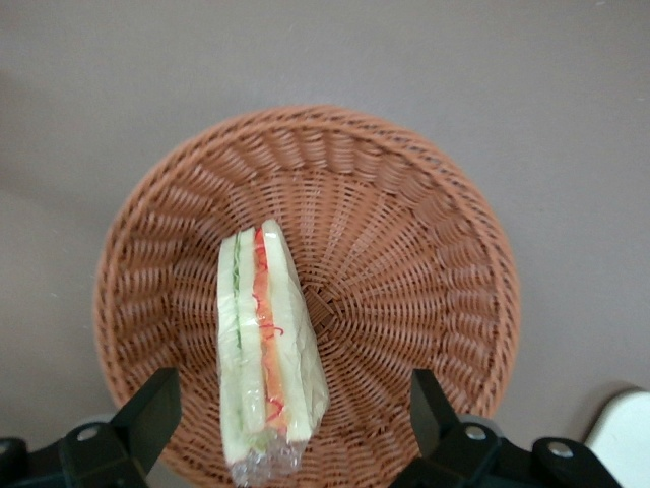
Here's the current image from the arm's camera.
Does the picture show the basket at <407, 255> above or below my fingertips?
above
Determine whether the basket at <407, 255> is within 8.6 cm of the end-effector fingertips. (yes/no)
no
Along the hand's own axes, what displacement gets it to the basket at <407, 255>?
right 7.5 cm, then up 2.3 cm, then forward 14.9 cm
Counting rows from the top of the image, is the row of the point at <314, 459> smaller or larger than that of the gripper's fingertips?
larger
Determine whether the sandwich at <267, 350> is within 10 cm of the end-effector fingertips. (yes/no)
yes
